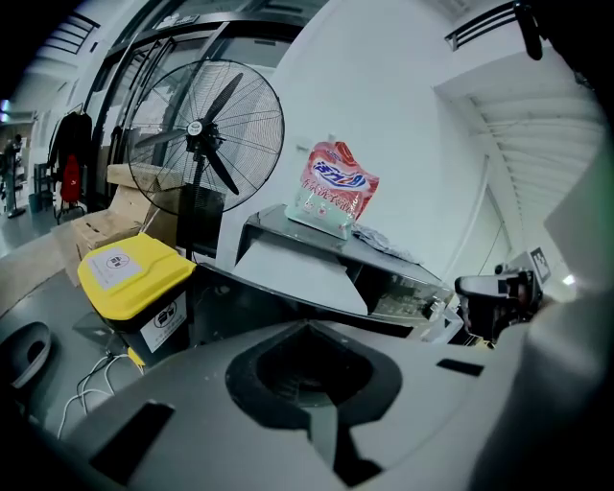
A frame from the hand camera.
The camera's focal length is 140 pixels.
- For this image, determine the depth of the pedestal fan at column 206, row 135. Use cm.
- 45.8 cm
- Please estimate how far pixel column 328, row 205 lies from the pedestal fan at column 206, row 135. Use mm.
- 631 mm
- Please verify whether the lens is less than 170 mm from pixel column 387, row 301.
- No
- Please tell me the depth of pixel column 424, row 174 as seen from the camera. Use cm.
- 89.7 cm
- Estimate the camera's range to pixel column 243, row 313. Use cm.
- 10.9 cm
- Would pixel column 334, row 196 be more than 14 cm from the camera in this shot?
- Yes
